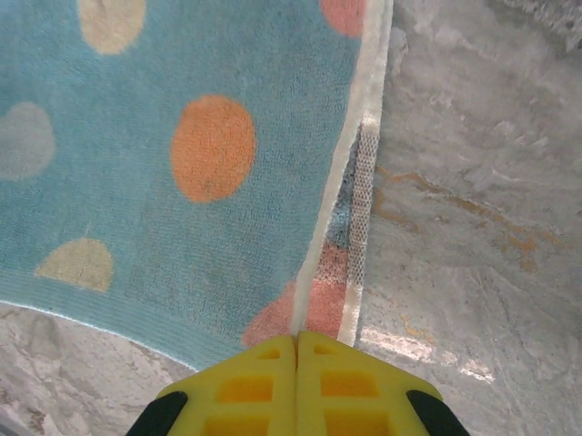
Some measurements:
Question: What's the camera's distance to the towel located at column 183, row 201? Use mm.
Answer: 155 mm

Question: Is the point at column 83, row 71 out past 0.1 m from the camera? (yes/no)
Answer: Yes

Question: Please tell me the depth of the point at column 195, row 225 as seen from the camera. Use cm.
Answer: 15.2 cm

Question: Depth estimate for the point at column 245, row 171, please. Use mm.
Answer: 145 mm

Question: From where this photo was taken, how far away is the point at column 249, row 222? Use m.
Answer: 0.145 m

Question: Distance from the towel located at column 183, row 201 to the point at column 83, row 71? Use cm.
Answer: 8.8 cm

